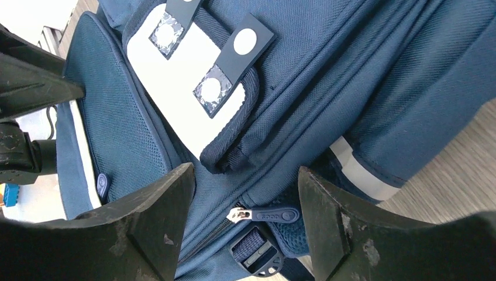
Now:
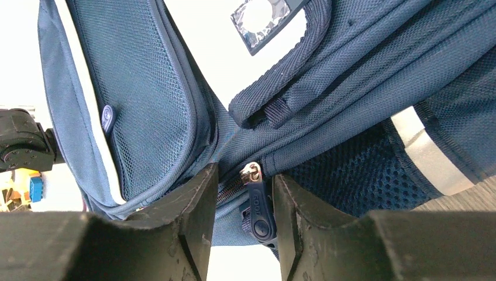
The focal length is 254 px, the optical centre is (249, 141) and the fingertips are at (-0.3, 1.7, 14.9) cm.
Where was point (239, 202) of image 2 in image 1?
[227, 239]
